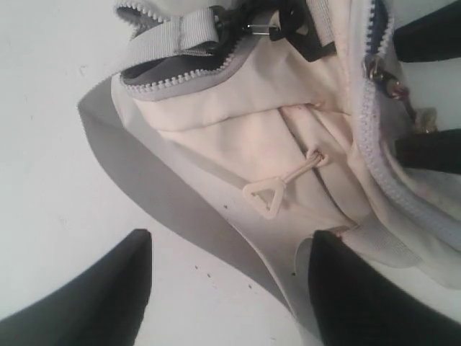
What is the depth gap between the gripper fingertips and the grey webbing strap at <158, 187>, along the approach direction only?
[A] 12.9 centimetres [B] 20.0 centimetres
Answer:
[A]
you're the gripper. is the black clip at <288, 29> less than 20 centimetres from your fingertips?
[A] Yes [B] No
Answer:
[A]
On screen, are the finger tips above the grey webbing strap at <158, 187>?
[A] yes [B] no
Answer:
[B]
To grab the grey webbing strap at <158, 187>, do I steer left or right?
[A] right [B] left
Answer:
[B]
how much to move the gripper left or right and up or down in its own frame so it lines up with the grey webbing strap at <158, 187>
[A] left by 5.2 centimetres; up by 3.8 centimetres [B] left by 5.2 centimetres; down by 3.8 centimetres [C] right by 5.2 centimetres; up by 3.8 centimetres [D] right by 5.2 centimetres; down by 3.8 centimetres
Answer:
[B]
